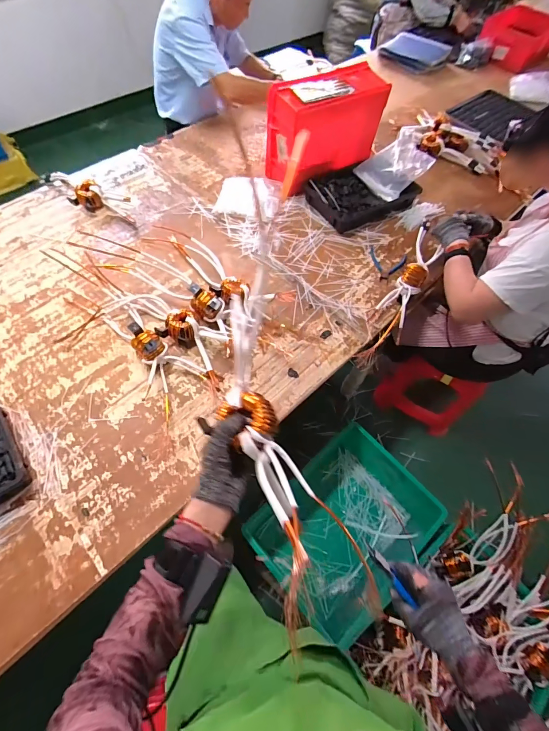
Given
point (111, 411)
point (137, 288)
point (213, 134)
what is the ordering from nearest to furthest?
point (111, 411)
point (137, 288)
point (213, 134)

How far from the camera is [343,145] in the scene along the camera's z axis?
3.733 feet

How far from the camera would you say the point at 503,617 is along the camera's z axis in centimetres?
95.0

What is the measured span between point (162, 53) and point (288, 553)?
1933mm

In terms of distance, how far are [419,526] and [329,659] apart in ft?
2.884

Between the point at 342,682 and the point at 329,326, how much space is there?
74.1cm

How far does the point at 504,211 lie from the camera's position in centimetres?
124.2

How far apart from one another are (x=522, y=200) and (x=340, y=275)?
744mm

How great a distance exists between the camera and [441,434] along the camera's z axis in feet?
4.709

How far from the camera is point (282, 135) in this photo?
3.569 feet

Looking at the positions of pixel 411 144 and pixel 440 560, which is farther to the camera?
pixel 411 144

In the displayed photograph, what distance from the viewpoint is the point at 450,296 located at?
37.45 inches

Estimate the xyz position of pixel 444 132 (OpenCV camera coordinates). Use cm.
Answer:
(66.7, -91.5, 131.4)

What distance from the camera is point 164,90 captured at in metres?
1.394

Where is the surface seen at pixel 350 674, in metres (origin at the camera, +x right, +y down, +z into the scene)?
(0.100, 0.406, 0.440)

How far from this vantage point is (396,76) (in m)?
1.750

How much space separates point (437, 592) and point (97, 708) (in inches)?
16.90

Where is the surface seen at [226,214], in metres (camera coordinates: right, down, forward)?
(-0.166, -0.519, 1.153)

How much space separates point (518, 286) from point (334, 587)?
1.072 metres

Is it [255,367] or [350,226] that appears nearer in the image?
[255,367]

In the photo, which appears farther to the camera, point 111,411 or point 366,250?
point 366,250

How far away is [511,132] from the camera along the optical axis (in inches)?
30.81

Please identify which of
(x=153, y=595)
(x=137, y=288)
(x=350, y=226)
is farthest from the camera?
(x=350, y=226)
